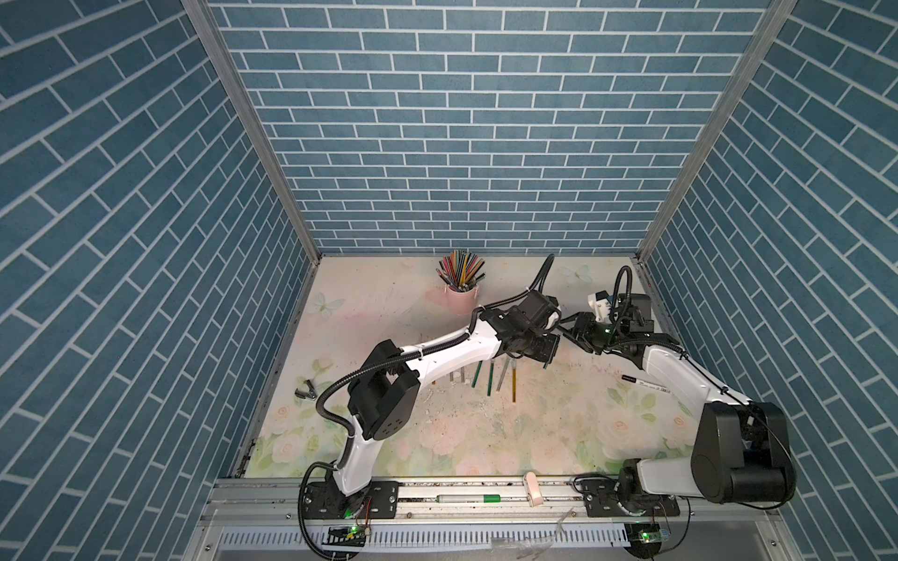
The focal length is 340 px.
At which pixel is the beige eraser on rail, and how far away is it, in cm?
(537, 498), 73.7 cm
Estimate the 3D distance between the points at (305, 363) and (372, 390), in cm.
55.2
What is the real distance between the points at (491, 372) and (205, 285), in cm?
70.7
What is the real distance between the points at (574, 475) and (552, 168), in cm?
80.8
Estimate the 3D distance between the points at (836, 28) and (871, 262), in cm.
43.2
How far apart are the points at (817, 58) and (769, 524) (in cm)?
94.4
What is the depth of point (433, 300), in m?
1.11
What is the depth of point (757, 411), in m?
0.45
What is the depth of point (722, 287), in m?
0.89
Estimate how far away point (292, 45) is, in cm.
77.4
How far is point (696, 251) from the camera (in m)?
0.99
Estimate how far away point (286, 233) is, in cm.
109.5
